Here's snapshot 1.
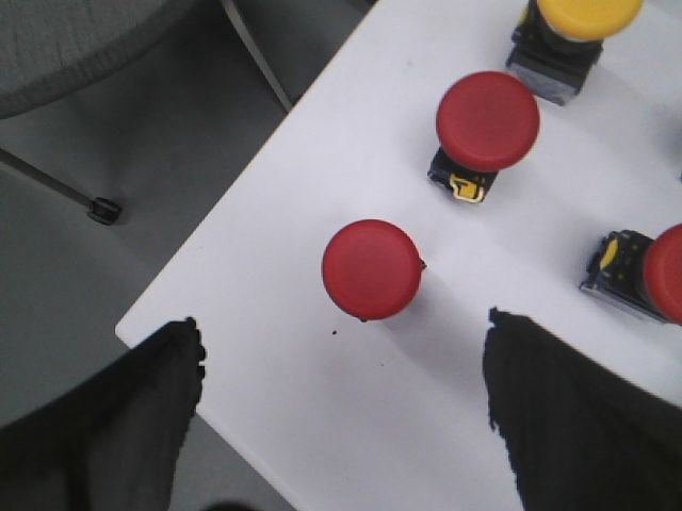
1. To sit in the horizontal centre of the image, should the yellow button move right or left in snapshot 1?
left
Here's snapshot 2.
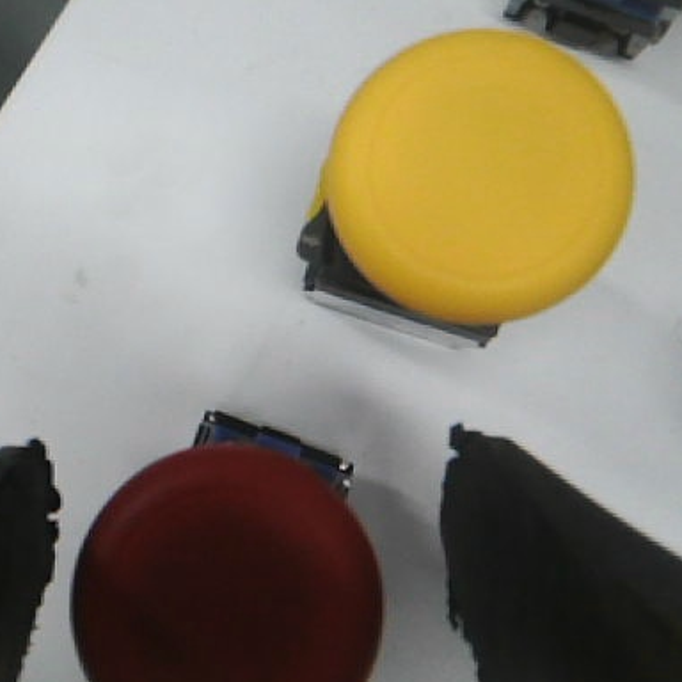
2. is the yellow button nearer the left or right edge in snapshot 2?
right
